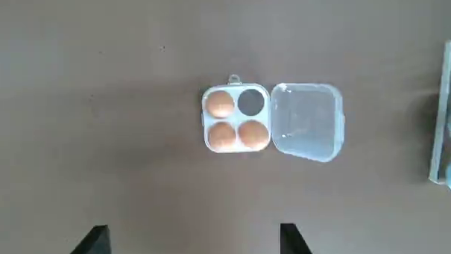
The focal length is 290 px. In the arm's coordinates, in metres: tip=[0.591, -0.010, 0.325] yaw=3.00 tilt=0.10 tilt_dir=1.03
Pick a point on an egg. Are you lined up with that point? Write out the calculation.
Egg: at (220, 102)
Going straight down, the gripper lands at: (216, 120)
Error right in the picture ≈ 0.006 m
Error up in the picture ≈ 0.027 m
Picture right, in the arm's axes = (cos(yaw), sin(yaw)) = (cos(3.00), sin(3.00)) = (-0.990, 0.141)
Picture up, in the arm's axes = (-sin(yaw), cos(yaw)) = (-0.141, -0.990)
Move = error right × picture right + error up × picture up = 0.006 × (-0.990, 0.141) + 0.027 × (-0.141, -0.990) = (-0.010, -0.026) m
New position = tip + move = (0.591, -0.010) + (-0.010, -0.026) = (0.581, -0.036) m
Distance to move = √((-0.010)² + (-0.026)²) = 0.028 m
Lined up (within 0.02 m)? 0.028 ≥ 0.02, so no
